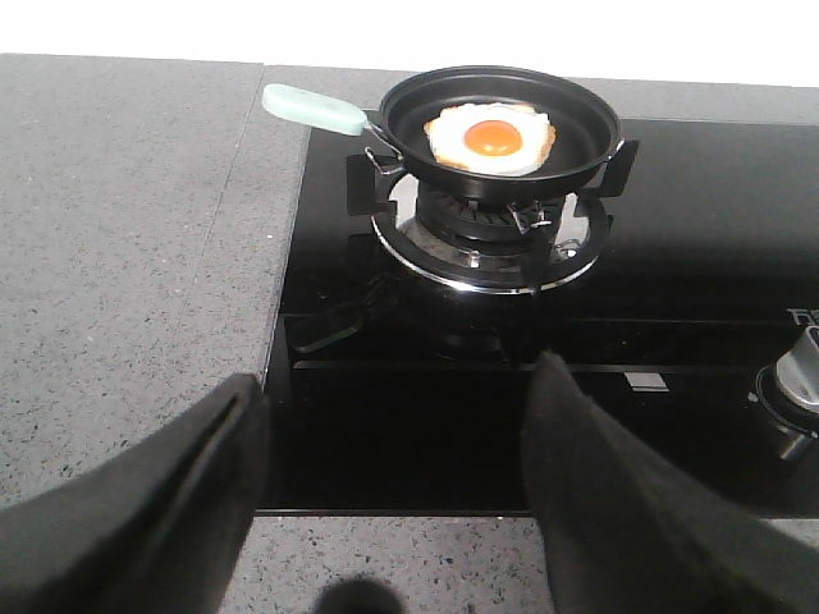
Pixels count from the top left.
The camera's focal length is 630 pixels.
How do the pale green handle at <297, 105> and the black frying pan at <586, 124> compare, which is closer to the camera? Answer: The pale green handle.
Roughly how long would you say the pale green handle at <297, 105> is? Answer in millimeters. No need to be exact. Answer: 64 mm.
